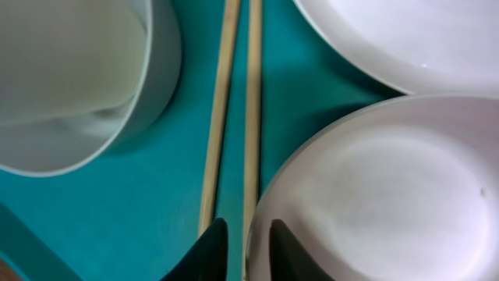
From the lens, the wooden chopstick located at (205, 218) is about 13.9 centimetres away.
